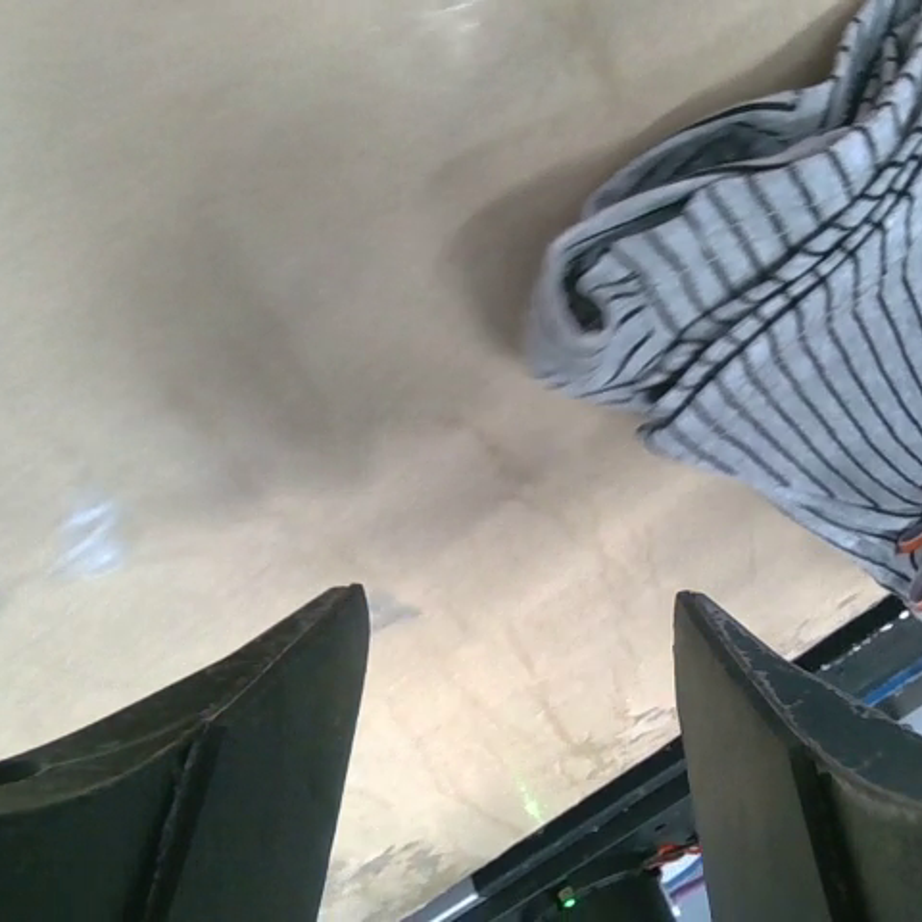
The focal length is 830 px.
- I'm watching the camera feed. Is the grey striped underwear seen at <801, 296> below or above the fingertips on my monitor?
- Above
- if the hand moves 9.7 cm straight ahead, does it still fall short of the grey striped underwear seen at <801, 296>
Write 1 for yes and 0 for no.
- 0
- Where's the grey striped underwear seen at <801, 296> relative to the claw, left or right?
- Right
